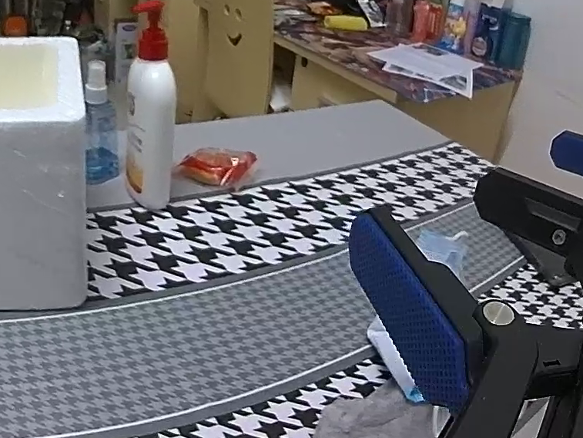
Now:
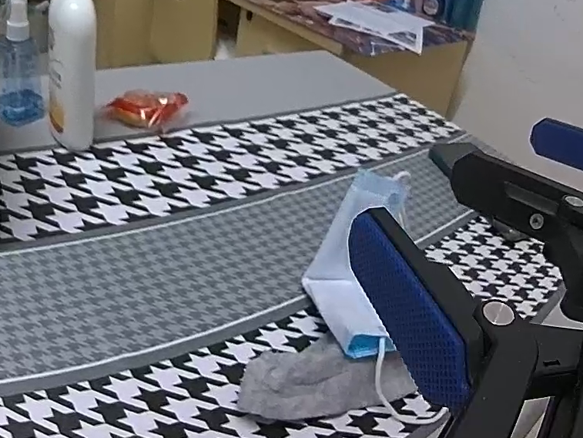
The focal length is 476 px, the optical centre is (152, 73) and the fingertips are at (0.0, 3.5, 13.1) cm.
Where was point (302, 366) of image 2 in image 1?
[370, 410]
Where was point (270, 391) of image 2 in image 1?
[342, 433]
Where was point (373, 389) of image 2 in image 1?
[430, 429]
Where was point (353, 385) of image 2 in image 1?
[412, 425]
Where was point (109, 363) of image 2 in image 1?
[196, 411]
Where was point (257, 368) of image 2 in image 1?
[331, 413]
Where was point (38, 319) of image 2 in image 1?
[128, 372]
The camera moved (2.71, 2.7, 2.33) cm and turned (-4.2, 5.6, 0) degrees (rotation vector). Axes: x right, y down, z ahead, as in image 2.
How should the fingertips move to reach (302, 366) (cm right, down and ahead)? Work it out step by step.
In image 1: (370, 410)
Lens distortion: too large to triangulate
Depth by eye ≈ 20.4 cm
Right of the camera ≈ 7.8 cm
Down from the camera ≈ 15.2 cm
From the fingertips = (right, down, depth) − fingertips = (7.8, 15.2, 20.4) − (0.0, 3.5, 13.1) = (7.8, 11.7, 7.3) cm
Would closing now pinch that exact spot? no
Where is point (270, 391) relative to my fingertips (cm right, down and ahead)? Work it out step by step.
In image 1: (342, 433)
Lens distortion: too large to triangulate
Depth by eye ≈ 19.3 cm
Right of the camera ≈ 5.9 cm
Down from the camera ≈ 15.8 cm
From the fingertips = (right, down, depth) − fingertips = (5.9, 15.8, 19.3) − (0.0, 3.5, 13.1) = (5.9, 12.3, 6.2) cm
Would closing now pinch that exact spot? no
